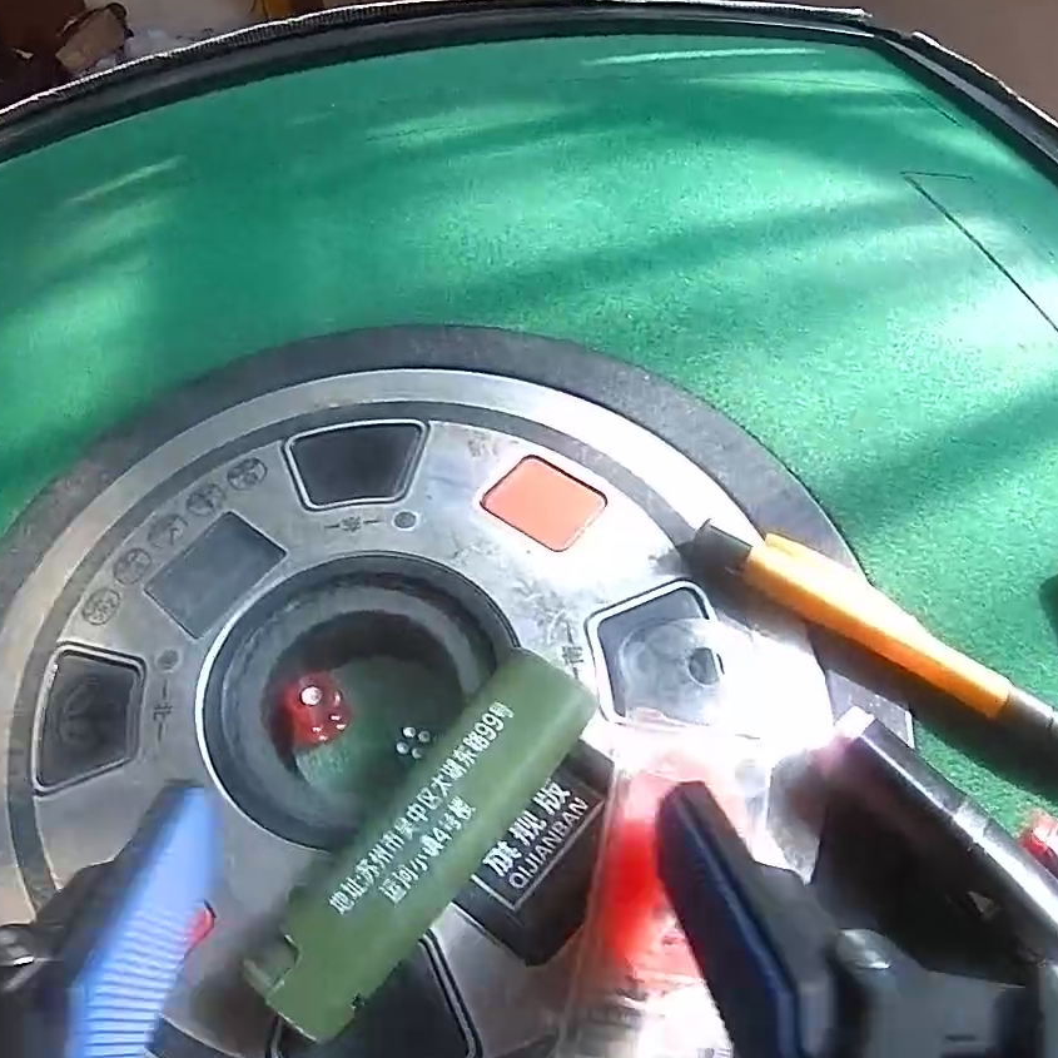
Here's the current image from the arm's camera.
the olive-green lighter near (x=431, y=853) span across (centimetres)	2.0
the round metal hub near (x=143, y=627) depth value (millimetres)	166
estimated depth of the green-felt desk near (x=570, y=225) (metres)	0.240
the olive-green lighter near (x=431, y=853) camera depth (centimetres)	12.5
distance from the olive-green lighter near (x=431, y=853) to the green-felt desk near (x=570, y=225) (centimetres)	21.0
